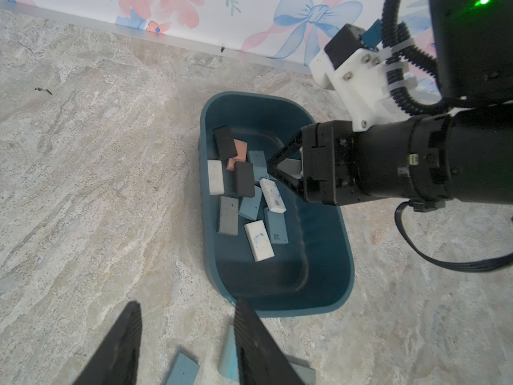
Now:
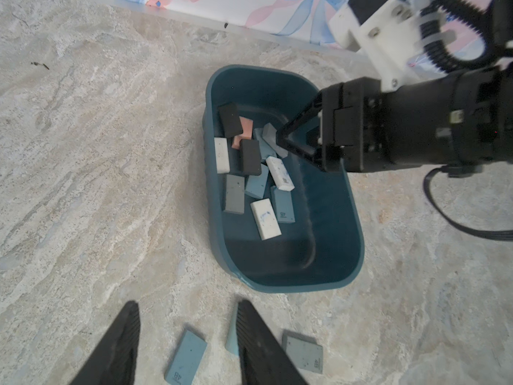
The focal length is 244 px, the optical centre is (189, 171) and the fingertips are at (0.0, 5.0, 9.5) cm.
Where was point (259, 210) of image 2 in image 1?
[253, 232]
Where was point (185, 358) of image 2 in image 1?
[177, 381]
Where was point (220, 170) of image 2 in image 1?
[214, 192]
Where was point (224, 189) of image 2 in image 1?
[218, 210]
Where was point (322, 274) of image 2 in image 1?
[314, 296]
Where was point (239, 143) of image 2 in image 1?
[234, 165]
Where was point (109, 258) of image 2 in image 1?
[105, 279]
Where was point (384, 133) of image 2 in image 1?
[356, 169]
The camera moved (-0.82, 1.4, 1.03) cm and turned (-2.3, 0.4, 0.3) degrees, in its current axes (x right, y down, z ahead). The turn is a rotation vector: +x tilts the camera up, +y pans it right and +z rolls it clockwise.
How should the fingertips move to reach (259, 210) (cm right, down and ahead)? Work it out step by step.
Match in image 1: (253, 232)
Lens distortion: small, but non-square pixels can throw off triangulation
Estimated depth ≈ 30.0 cm
Right of the camera ≈ 8.6 cm
Down from the camera ≈ 4.5 cm
From the fingertips = (right, down, depth) − fingertips = (8.6, 4.5, 30.0) − (0.0, 5.0, 9.5) = (8.6, -0.5, 20.5) cm
Between the fingers? no
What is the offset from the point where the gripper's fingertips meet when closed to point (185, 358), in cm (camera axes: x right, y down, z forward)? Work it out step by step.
Match in image 1: (177, 381)
Lens distortion: small
With the camera's turn undone = (177, 381) rotated by (2.3, -0.4, -0.3) degrees = (177, 365)
Parallax in x = 177 − 185 = -8 px, too small to triangulate
Estimated depth ≈ 23.5 cm
Right of the camera ≈ -0.4 cm
Down from the camera ≈ 16.9 cm
From the fingertips = (right, down, depth) − fingertips = (-0.4, 16.9, 23.5) − (0.0, 5.0, 9.5) = (-0.4, 11.9, 14.0) cm
Between the fingers? no
